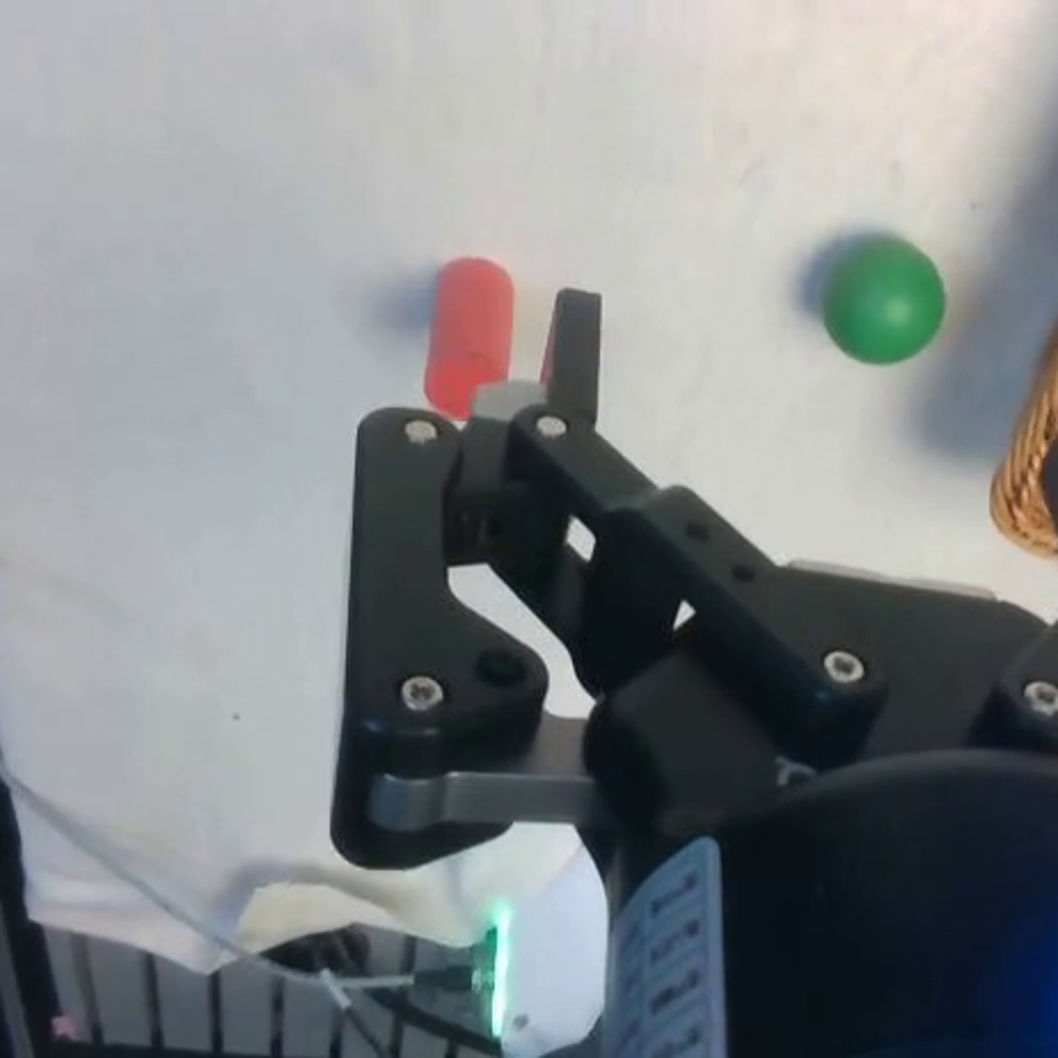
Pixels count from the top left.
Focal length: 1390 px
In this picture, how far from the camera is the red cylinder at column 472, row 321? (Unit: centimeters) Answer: 48.3
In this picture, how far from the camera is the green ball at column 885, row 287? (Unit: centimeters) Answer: 47.9
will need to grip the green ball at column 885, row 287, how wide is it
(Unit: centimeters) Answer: 4.2
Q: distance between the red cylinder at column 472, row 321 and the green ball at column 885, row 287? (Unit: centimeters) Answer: 14.3
